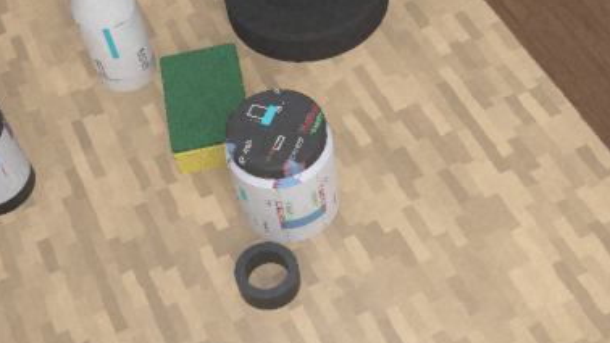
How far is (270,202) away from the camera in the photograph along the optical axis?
0.725m

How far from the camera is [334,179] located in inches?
29.61

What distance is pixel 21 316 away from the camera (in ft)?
2.502

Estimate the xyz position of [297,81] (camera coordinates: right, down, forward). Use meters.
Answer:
(-0.006, -0.076, 0.865)

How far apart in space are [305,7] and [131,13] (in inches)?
5.74

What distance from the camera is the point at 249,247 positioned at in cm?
77.8

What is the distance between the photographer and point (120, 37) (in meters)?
0.826

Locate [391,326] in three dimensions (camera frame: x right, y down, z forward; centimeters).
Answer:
(6.1, 11.0, 72.9)

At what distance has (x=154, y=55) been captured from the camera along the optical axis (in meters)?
0.886

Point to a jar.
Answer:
(283, 165)

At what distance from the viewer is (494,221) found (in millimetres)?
769

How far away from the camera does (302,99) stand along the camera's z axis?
2.384 ft
